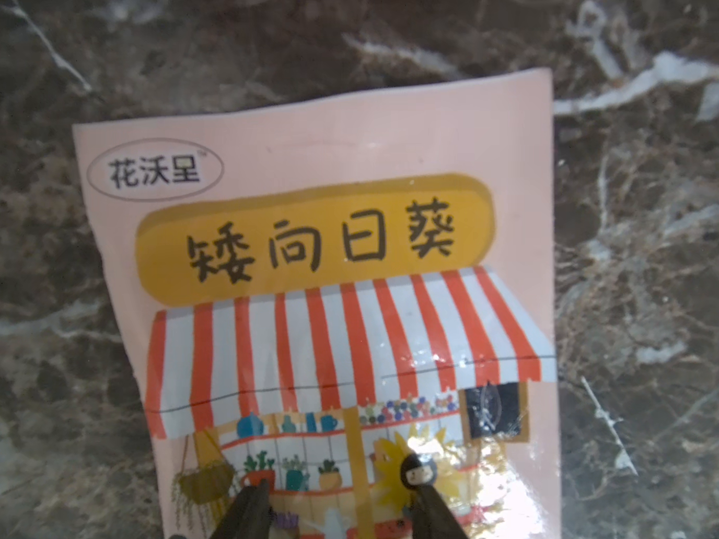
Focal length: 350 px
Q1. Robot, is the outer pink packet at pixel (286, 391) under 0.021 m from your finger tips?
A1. No.

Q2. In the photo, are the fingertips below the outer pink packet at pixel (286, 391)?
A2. Yes.

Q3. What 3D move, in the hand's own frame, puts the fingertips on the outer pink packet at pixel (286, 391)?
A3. Left 0.013 m / up 0.028 m / forward 0.010 m.

